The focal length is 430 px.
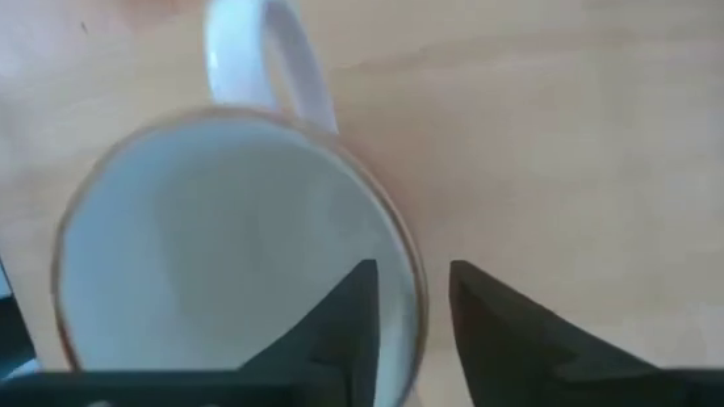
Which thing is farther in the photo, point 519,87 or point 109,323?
point 519,87

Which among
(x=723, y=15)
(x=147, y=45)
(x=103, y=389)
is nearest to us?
(x=103, y=389)

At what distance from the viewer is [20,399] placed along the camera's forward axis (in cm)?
3.7

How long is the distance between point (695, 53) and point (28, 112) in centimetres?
31.6

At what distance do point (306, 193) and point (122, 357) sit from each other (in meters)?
0.063

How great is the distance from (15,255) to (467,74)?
10.08 inches

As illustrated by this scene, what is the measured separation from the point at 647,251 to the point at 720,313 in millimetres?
44

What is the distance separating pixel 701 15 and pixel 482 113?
9.6cm

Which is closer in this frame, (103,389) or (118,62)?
(103,389)

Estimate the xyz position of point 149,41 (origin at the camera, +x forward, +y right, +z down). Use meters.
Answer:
(0.207, -0.102, -0.077)

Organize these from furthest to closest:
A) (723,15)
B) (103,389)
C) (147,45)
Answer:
(147,45)
(723,15)
(103,389)

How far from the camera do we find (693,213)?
0.185 metres

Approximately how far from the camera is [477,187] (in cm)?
20.2

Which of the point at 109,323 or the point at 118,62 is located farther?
the point at 118,62

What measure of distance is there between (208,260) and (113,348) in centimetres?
3.2

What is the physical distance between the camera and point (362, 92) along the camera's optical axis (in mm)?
202

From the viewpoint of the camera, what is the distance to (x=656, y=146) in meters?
0.184

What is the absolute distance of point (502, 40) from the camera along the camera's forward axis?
190 millimetres

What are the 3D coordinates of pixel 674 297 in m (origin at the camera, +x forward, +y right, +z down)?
(0.192, 0.145, 0.044)

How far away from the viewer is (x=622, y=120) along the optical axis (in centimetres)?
18.5

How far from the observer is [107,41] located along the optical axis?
211 mm

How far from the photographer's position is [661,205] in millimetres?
187

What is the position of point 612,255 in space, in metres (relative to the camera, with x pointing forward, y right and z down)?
(0.194, 0.117, 0.024)
